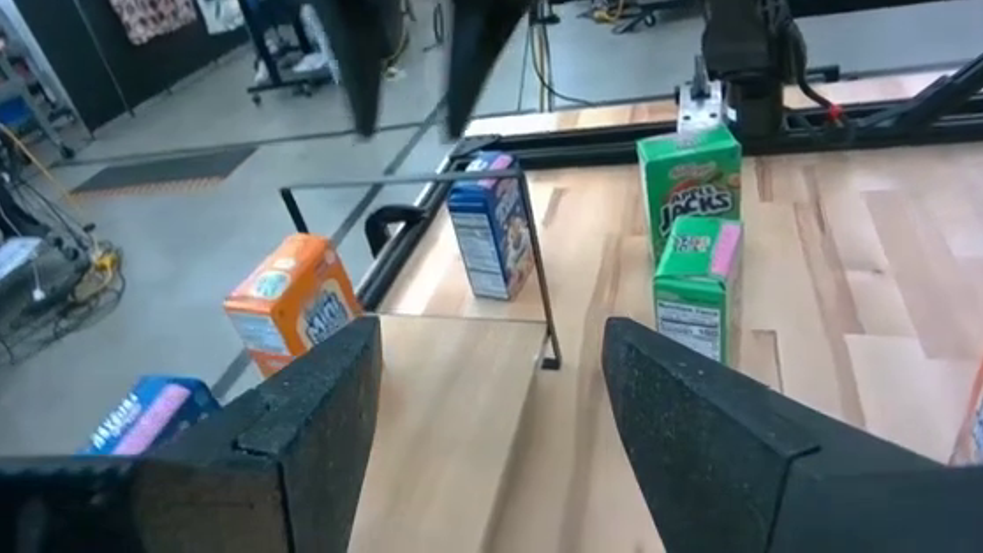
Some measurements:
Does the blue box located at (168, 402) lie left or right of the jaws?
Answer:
left
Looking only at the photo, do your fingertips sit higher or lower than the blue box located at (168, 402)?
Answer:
higher
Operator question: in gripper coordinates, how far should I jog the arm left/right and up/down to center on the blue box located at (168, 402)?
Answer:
left by 14.9 cm, then down by 12.0 cm
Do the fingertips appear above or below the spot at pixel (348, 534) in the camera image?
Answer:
above
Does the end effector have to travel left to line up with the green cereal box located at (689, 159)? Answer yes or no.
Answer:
no
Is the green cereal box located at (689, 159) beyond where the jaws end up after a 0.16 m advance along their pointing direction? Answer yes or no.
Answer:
yes
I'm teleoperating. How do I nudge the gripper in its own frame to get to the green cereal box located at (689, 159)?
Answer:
right by 18.5 cm, then down by 3.7 cm, then forward by 35.0 cm
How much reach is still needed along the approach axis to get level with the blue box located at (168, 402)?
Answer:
14.5 cm
